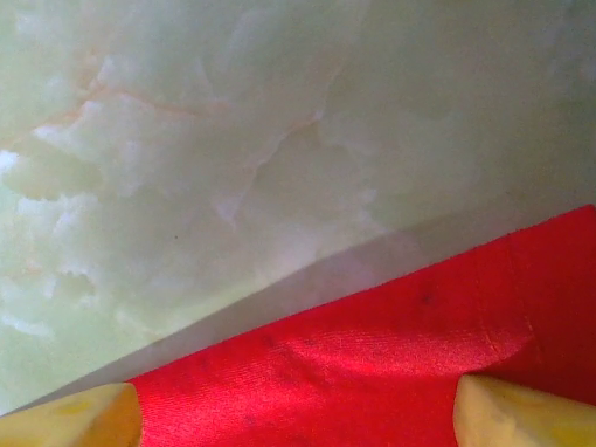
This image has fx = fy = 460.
Input: What's the camera's distance to point x=208, y=289? (Unit: inches) Just the number.
Output: 4.3
Input: Depth reading at point x=427, y=164? (Unit: inches) Just the number.
Output: 3.6
Input: For this image, determine the depth of point x=199, y=218. (Unit: inches) Just the number.
Output: 4.2
Input: For this image, determine the depth of point x=229, y=163. (Unit: inches) Just the number.
Output: 4.0
Input: Camera-to-point x=403, y=128 range? (Unit: inches) Just the number.
Output: 3.6
Input: Taking point x=428, y=186 as the closer one, how much farther is point x=63, y=245? (Unit: inches) Just the number.
Output: 1.1
Input: How distant is point x=199, y=218 from point x=229, y=163? (Unit: inches) Just the number.
Output: 0.6
